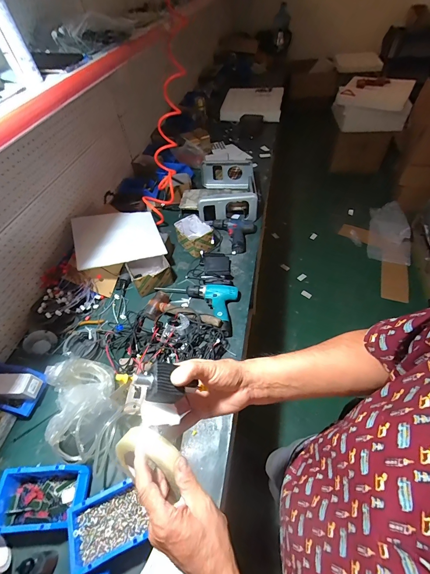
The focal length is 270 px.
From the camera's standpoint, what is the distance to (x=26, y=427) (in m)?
0.77

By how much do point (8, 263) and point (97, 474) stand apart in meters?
0.67

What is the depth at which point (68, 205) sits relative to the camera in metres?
1.08

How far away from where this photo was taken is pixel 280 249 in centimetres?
219.0

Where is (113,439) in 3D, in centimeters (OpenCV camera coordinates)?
(-26.8, 40.2, 72.7)

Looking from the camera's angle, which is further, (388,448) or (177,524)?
(177,524)

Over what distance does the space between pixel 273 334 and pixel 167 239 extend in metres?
0.98

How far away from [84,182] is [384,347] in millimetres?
1226

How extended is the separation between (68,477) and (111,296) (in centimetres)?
56.0

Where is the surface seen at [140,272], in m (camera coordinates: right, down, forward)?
(-0.291, -0.055, 1.070)

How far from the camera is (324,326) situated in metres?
1.81

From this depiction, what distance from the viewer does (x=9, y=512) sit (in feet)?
1.99

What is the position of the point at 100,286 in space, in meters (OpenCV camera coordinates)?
(-0.424, -0.001, 1.018)

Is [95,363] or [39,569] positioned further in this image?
[95,363]

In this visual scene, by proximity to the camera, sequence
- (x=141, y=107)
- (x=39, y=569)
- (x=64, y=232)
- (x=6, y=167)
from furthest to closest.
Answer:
(x=141, y=107), (x=64, y=232), (x=6, y=167), (x=39, y=569)

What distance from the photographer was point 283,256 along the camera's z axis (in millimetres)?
2141

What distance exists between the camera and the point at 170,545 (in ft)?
0.98

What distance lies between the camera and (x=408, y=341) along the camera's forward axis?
34.0 centimetres

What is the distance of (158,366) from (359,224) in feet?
8.48

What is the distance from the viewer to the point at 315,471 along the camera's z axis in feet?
1.16

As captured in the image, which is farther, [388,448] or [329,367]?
[329,367]

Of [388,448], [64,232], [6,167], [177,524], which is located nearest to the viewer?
[388,448]

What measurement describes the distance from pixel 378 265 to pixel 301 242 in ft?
1.93
